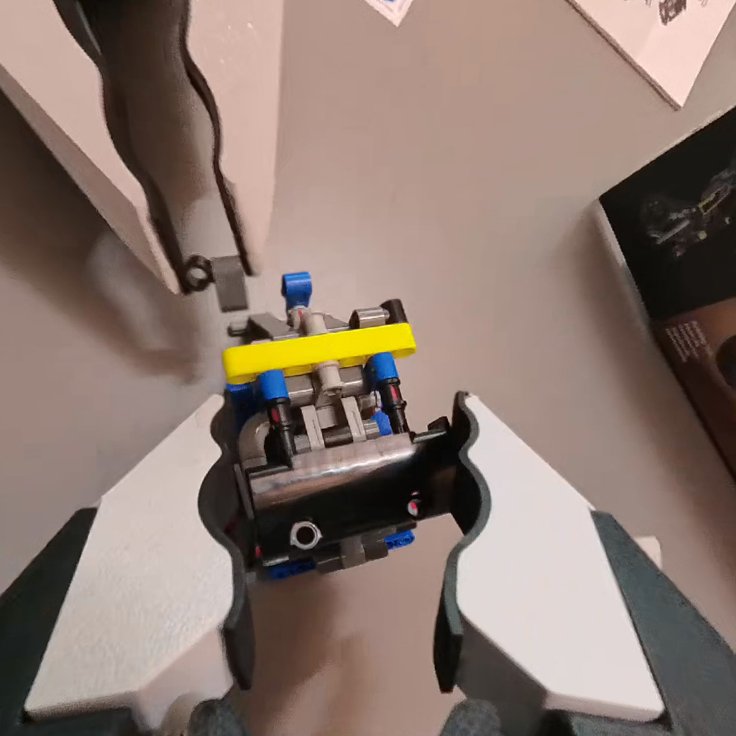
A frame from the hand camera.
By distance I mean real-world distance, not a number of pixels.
dist the spot at pixel (58, 527) to the spot at pixel (173, 683) = 12.9 centimetres
point-to-point distance the spot at pixel (74, 175)–the spot at pixel (585, 447) = 22.7 centimetres
the spot at pixel (173, 683) depth from viewpoint = 5.8 centimetres
nearer the camera, the spot at pixel (58, 527) or the spot at pixel (74, 175) = the spot at pixel (74, 175)
3D distance between the spot at pixel (715, 192) and the spot at pixel (733, 477) = 15.0 centimetres
the spot at pixel (585, 447) depth beyond the spot at pixel (60, 359) = 7.3 centimetres
the spot at pixel (715, 192) camera range = 22.3 centimetres
